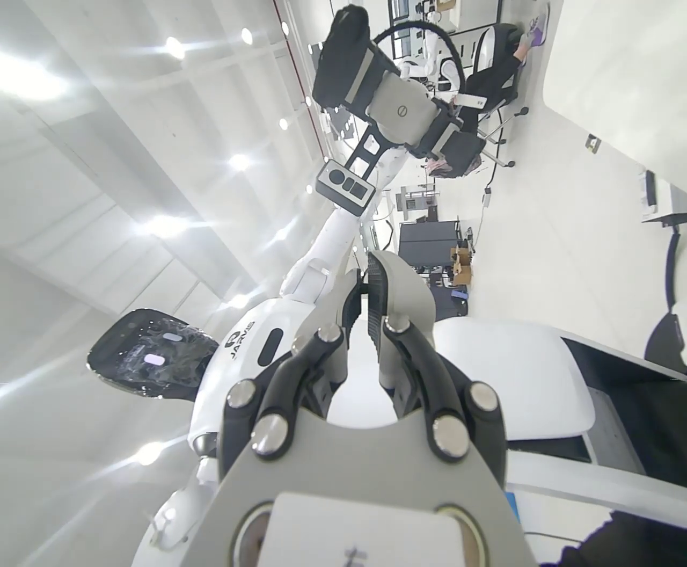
The scene depth at the spot at pixel (178, 175) is 409 centimetres.
By my estimate, the spot at pixel (442, 160) is 21 centimetres from the camera.
The direct distance between the spot at pixel (477, 422) and the spot at pixel (409, 210) works out to 640 centimetres.
The picture puts the spot at pixel (409, 210) at a depth of 619 centimetres.
